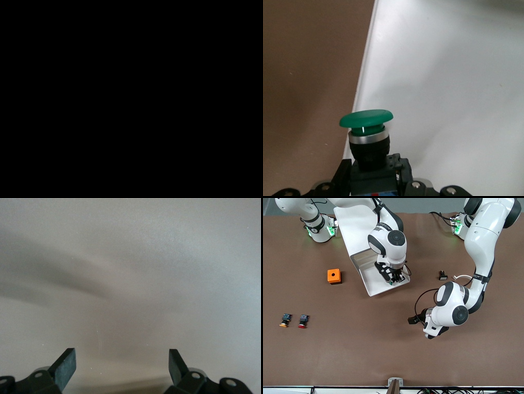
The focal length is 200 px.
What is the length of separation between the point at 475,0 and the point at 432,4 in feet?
0.133

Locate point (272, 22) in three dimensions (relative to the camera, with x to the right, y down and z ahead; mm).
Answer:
(-163, -101, 261)

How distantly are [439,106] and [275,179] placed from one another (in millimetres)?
257

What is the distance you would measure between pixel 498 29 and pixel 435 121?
0.105 meters

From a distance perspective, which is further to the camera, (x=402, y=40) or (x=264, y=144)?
(x=264, y=144)

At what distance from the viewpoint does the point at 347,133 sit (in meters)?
0.279

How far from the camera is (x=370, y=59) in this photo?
7.39 inches

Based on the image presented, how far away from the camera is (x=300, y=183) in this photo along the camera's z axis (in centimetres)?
28.5

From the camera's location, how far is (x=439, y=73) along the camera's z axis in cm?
19.1

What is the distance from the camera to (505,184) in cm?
20.3

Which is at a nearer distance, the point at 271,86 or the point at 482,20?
the point at 482,20

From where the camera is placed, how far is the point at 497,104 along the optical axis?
0.195 metres

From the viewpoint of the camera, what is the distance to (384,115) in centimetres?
14.0

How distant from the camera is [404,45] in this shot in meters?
0.188

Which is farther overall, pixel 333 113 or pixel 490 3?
pixel 333 113

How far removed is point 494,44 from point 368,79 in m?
0.124

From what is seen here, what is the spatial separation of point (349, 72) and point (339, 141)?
0.099m

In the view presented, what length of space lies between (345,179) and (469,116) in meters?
0.129

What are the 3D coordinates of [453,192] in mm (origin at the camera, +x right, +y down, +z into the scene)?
(32, 50, 107)

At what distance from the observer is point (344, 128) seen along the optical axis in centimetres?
27.8

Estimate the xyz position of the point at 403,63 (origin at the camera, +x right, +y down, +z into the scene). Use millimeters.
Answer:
(9, -32, 189)
